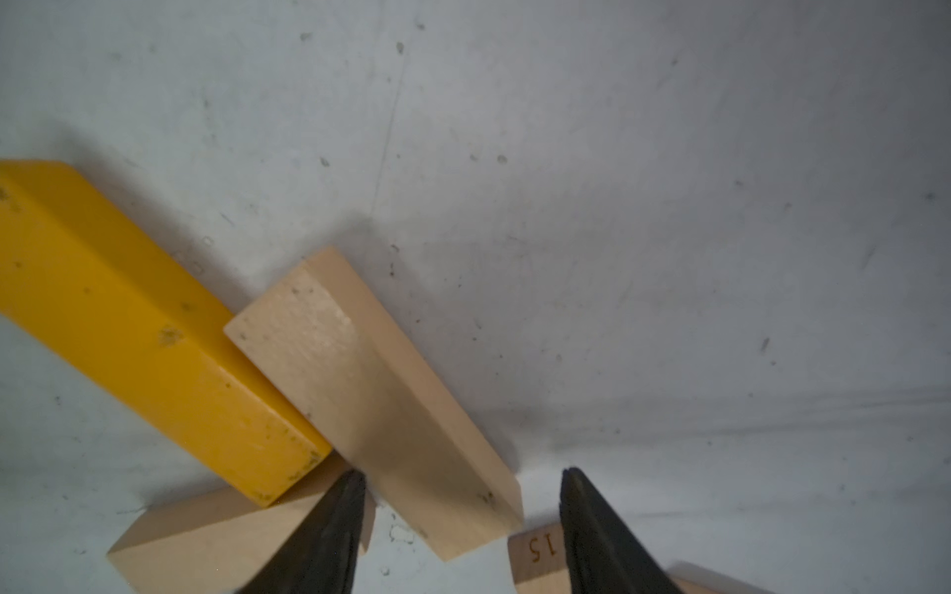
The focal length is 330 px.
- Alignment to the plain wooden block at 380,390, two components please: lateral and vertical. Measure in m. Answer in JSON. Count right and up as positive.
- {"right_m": -0.02, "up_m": 0.03}
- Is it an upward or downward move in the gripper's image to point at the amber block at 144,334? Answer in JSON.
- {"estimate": "up"}
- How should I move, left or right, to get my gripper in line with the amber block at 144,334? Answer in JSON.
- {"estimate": "left"}
